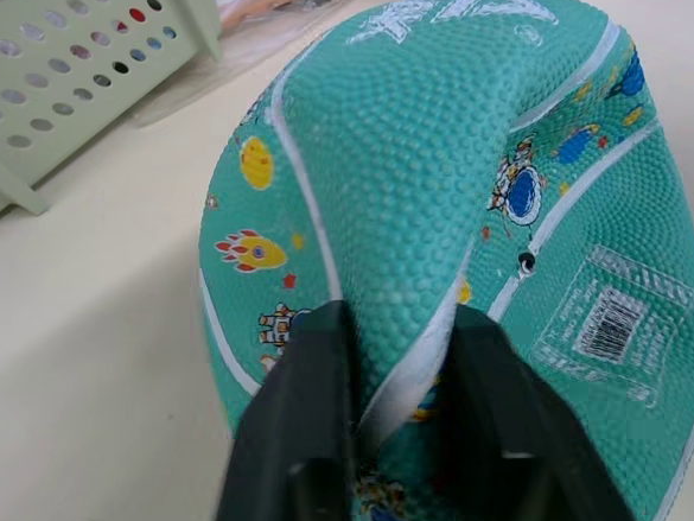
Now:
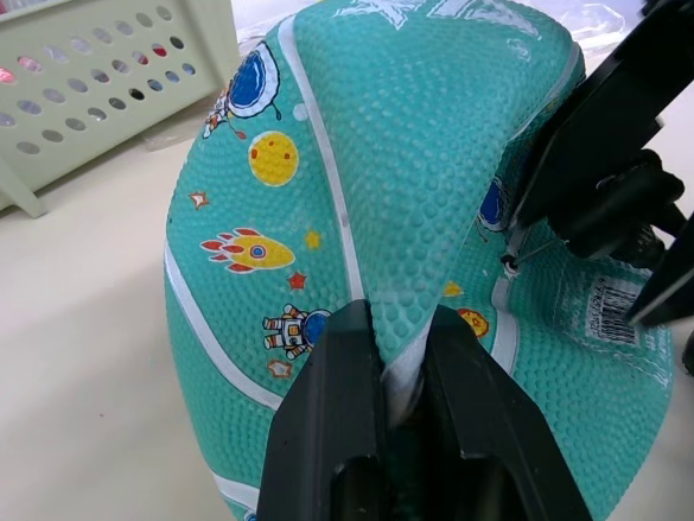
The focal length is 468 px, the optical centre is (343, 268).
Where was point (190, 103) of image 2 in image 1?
[174, 70]
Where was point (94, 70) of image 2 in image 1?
[73, 46]
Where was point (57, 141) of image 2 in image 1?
[47, 130]
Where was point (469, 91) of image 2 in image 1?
moved
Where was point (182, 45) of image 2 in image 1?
[159, 6]
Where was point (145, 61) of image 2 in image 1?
[124, 29]
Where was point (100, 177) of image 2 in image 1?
[95, 162]
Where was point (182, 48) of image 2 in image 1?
[160, 9]
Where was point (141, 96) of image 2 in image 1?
[125, 69]
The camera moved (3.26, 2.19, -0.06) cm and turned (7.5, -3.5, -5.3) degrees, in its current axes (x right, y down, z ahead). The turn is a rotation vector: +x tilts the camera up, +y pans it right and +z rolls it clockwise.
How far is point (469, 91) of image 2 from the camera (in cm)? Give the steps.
In image 1: it moved, so can't triangulate
Estimated depth ~ 8.8 cm
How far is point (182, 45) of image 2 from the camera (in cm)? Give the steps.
In image 1: (159, 6)
Lens distortion: small
With the camera's turn undone = (159, 6) rotated by (-7.5, 3.5, 5.3) degrees = (222, 72)
Disparity in x = 222 - 182 = 40 px
Pixels from centre = 222 - 343 = -121 px
Depth = (focal length * move right - pixels from centre * move ahead) / disparity = (468 * 3.26 - (-121) * (-0.06)) / 40 = (1525.68 - 7.26) / 40 = 1518.42 / 40 = 38.0 cm
